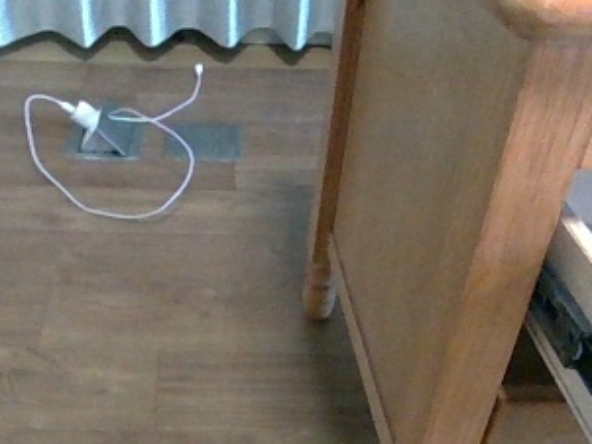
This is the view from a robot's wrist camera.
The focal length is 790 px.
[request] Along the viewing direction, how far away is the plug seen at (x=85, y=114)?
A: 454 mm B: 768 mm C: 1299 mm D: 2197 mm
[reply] C
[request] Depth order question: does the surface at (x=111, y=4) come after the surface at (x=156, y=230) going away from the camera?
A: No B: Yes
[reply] B
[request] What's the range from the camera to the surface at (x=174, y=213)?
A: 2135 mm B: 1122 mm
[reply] B
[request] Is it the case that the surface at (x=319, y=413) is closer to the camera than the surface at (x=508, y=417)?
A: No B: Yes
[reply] A
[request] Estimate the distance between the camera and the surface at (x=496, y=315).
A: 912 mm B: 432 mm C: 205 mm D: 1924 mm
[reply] B
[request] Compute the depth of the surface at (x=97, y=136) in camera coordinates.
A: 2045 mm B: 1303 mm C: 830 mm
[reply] B
